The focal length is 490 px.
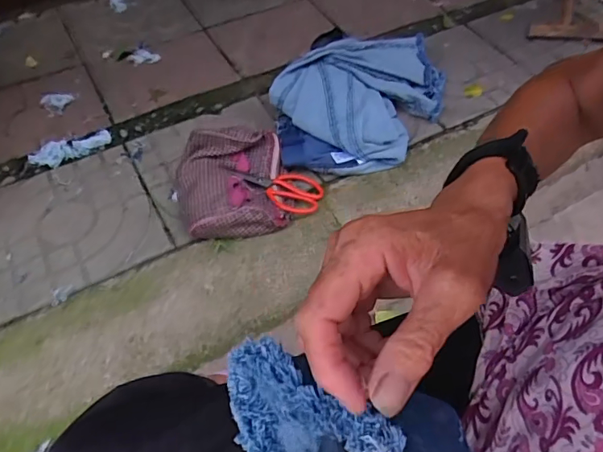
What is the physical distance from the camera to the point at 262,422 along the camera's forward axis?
271mm

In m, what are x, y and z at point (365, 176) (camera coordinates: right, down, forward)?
(0.124, -0.096, 0.950)

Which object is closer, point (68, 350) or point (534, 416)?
point (534, 416)

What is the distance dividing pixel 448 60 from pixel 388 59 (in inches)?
7.31

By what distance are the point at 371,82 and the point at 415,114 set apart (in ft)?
0.38

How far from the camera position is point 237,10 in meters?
1.29

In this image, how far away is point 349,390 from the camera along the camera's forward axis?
0.21 meters

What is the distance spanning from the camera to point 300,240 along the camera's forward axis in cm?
89.4

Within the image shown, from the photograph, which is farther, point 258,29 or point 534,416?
point 258,29

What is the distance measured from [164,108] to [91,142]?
6.53 inches

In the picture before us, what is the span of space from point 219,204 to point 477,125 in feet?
1.96

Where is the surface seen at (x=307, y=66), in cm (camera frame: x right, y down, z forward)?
(1.2, -32.6, 100.4)

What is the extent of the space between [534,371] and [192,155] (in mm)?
731

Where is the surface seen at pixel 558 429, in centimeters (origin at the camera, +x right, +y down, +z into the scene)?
(15.2, 12.1, 28.3)

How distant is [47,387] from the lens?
30.14 inches

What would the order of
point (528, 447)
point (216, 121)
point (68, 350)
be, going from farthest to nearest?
1. point (216, 121)
2. point (68, 350)
3. point (528, 447)

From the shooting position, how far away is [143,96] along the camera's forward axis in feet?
3.70

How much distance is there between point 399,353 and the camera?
208 mm

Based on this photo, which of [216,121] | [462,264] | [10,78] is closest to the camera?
[462,264]

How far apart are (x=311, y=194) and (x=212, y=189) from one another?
18.6 centimetres

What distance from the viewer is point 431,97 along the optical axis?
1060 millimetres

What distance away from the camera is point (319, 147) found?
95.0cm

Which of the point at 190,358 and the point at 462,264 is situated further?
the point at 190,358
